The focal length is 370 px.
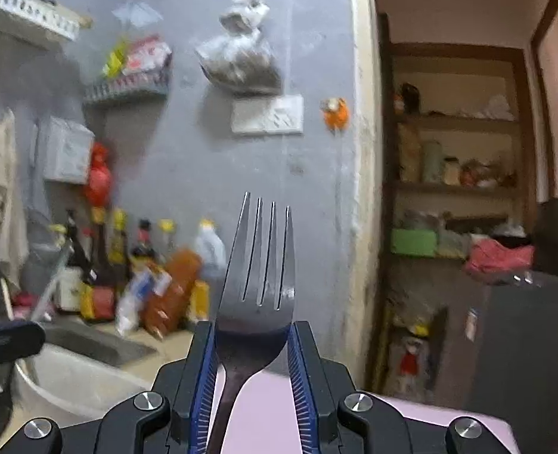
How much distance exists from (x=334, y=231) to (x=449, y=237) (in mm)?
1291

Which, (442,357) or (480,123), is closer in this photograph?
(442,357)

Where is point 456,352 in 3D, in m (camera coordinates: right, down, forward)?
(0.663, 0.450, 1.182)

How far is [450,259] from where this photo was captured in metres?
1.838

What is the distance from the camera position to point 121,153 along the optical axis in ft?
3.235

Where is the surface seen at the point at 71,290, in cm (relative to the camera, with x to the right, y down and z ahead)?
(-49.3, 15.0, 76.5)

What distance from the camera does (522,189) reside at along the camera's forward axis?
165.8 cm

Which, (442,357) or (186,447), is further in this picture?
(442,357)

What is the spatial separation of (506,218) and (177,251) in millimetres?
1729

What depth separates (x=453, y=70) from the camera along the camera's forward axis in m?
1.863

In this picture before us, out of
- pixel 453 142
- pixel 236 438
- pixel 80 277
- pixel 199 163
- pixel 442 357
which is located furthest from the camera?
pixel 453 142

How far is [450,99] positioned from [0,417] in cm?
224.9

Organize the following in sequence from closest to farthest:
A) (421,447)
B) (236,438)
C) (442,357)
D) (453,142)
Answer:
(421,447)
(236,438)
(442,357)
(453,142)

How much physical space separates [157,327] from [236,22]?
0.715 m

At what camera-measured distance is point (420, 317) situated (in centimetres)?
188.6

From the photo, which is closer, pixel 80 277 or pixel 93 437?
pixel 93 437

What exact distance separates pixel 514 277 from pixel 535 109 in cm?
100.1

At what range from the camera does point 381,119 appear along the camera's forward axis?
30.92 inches

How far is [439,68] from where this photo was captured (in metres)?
1.894

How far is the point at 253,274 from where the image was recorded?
0.141 meters

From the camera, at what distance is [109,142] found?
100.5cm

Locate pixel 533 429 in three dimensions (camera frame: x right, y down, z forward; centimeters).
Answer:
(87.0, 65.7, 86.3)

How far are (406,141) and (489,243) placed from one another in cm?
72.4
